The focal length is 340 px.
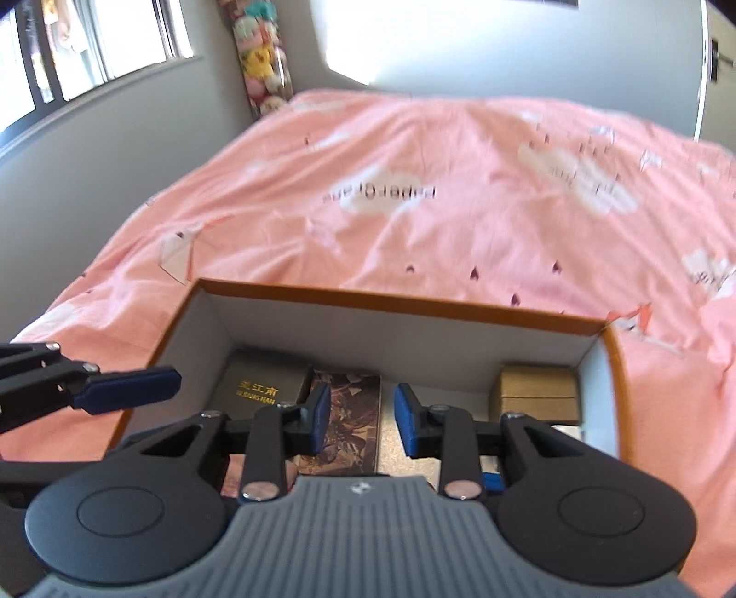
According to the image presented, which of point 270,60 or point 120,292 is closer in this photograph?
point 120,292

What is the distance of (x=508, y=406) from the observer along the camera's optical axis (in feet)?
0.70

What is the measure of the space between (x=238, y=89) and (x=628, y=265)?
6.750ft

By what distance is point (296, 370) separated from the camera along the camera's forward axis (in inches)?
10.99

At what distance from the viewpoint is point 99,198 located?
1060 mm

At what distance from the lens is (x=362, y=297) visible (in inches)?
8.62

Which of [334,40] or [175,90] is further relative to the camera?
[334,40]

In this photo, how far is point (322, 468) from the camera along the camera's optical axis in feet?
0.77

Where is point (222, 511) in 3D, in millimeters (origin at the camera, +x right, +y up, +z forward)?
(-25, -35, 49)

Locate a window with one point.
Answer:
[92, 41]

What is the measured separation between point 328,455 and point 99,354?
0.774 feet

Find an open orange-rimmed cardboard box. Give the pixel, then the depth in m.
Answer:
(405,299), 0.211 m

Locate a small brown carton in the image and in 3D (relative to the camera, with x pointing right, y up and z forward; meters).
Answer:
(538, 391), at (0.123, -0.058, 0.216)

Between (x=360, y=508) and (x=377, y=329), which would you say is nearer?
(x=360, y=508)

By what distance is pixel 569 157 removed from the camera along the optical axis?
1.686 feet

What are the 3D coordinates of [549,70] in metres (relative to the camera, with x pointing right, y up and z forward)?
(0.942, 1.211, 1.242)

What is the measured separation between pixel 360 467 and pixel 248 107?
211.8 cm

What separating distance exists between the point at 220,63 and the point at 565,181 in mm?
1864

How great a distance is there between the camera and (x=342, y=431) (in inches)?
9.94

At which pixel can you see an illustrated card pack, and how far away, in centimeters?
(349, 414), 26.1 centimeters

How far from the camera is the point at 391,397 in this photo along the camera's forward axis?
29.1cm
